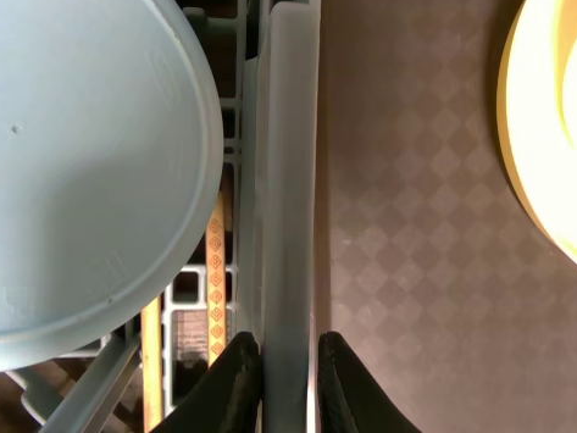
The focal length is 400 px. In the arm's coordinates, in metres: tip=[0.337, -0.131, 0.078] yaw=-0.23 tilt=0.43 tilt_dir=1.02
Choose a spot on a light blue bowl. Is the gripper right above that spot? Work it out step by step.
Light blue bowl: at (12, 177)
Where the gripper would land: (279, 354)
Gap right in the image ≈ -0.055 m
Gap up in the image ≈ 0.041 m
Image right, in the arm's axes = (cos(yaw), sin(yaw)) = (cos(-0.23), sin(-0.23)) = (0.974, -0.228)
Image up, in the arm's axes = (-sin(yaw), cos(yaw)) = (0.228, 0.974)
Move = gap right * image right + gap up * image up = -0.055 * (0.974, -0.228) + 0.041 * (0.228, 0.974) = (-0.044, 0.052) m
Goal = tip + move = (0.337, -0.131) + (-0.044, 0.052) = (0.293, -0.079) m
Distance to move = sqrt((-0.044)^2 + 0.052^2) = 0.068 m
Lined up (within 0.02 m)? 0.068 >= 0.02, so no
